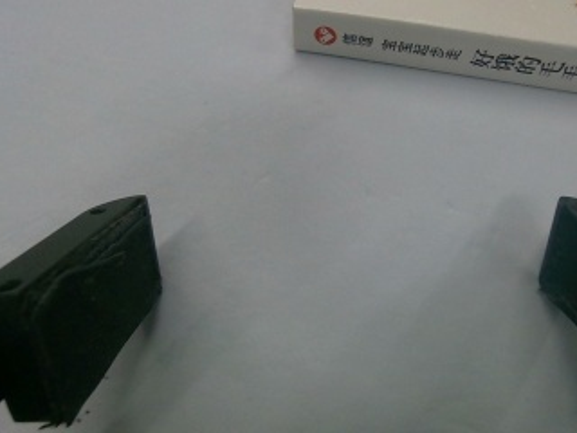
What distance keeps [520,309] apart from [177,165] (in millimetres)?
95

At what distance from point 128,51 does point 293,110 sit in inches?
2.26

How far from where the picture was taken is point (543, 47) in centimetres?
10.1

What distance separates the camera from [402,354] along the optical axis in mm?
86

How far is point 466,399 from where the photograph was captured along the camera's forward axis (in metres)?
0.082

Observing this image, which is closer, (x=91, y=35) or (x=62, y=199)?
(x=62, y=199)

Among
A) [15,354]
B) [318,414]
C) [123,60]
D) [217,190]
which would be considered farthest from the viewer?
[123,60]

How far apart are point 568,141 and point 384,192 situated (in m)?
0.058

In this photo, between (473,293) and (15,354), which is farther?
(473,293)

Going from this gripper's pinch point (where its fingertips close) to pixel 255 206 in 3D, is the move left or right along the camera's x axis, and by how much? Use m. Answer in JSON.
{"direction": "left", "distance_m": 0.029}

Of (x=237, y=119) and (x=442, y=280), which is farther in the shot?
(x=237, y=119)

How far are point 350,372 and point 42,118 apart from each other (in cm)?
11.1

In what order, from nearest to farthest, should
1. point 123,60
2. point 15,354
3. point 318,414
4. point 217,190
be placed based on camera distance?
point 15,354 → point 318,414 → point 217,190 → point 123,60

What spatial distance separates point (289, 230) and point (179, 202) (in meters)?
0.030

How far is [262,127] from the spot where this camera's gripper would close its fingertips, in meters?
0.043

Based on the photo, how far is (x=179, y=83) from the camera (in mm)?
121

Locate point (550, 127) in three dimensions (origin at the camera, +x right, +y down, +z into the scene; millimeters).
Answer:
(78, -26, 108)

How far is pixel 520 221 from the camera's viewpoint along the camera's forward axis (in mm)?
97

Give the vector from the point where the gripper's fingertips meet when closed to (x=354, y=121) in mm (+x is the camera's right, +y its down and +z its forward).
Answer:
(-1, -34, 2)

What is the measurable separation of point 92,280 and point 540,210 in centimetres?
10.4

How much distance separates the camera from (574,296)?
0.238ft

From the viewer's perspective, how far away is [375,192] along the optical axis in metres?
0.103

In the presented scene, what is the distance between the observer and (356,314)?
0.298ft

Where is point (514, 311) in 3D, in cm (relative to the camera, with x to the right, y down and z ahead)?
(5.4, 2.3, 8.9)

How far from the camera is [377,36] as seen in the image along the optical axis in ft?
0.365

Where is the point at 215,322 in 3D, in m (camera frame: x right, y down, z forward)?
(-0.017, 0.024, 0.092)

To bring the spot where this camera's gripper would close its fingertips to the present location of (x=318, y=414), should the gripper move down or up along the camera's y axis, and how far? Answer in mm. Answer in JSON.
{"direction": "down", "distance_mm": 36}
